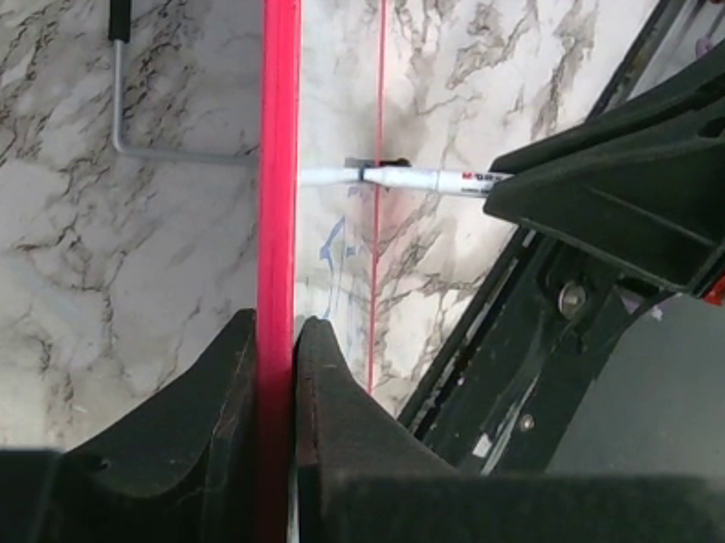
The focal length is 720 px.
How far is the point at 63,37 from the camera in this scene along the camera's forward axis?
0.311 meters

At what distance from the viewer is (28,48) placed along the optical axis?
302mm

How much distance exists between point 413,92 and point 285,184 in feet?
1.128

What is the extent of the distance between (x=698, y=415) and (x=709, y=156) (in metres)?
0.525

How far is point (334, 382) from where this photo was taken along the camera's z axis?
0.107 m

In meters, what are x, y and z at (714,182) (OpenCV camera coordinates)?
(0.117, -0.030, 0.248)

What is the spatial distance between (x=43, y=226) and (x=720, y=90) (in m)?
0.277

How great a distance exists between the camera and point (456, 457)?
50.2 cm

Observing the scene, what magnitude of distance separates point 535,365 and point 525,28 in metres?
0.242

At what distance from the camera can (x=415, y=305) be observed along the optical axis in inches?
18.25

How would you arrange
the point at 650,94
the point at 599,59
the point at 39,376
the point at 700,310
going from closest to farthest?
the point at 650,94 < the point at 39,376 < the point at 599,59 < the point at 700,310

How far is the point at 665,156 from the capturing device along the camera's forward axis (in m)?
0.244

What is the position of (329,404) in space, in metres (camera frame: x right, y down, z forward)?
(-0.005, 0.018, 0.097)

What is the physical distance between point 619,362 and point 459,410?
0.180 m

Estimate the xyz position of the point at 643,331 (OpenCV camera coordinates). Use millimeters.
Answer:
(234, 50, 623)

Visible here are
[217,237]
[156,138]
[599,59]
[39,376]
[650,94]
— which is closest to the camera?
[650,94]

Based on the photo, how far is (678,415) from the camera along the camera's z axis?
67.3 cm

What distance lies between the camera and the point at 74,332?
329 millimetres

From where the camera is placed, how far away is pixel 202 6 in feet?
1.152

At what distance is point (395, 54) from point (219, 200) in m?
0.149

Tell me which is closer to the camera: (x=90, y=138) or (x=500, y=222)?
(x=90, y=138)

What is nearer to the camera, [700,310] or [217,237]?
[217,237]

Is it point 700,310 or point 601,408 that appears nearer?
point 601,408
